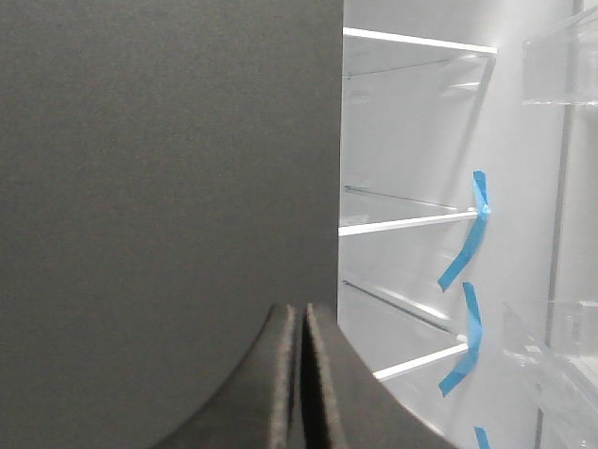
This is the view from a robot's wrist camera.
(1) For this image, determine the depth of the spot at pixel (153, 312). Answer in centimetres.
Solution: 32.9
(2) For this image, determine the depth of the spot at pixel (338, 417). Answer in centimetres.
Solution: 7.0
(3) For this image, determine the depth of the spot at pixel (90, 42). Answer in centimetres.
Solution: 27.2
(4) For this image, determine the depth of the spot at pixel (3, 200). Answer in centimetres.
Solution: 26.4
(5) For this image, determine the depth of the spot at pixel (149, 219). Answer in centimetres.
Solution: 31.1
